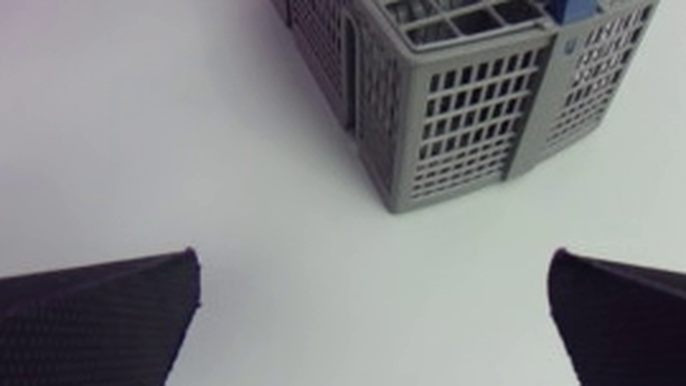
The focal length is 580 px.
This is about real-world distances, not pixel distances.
Could you work out the distance between the spot at pixel (x=367, y=349) and the spot at pixel (x=506, y=283)? Reply in plain English. The vector from the spot at pixel (x=367, y=349) to the spot at pixel (x=506, y=283) has a length of 0.077 m.
More than 0.2 m between the camera and the spot at pixel (x=184, y=361)? Yes.
I'd like the distance from the camera to the spot at pixel (x=8, y=250). Reply in plain English. In this image, the depth of the spot at pixel (x=8, y=250) is roughly 0.290 m.
From this vantage point, how far off is the spot at pixel (x=390, y=163)? Reply in plain English. The range from the camera to the spot at pixel (x=390, y=163) is 0.277 m.
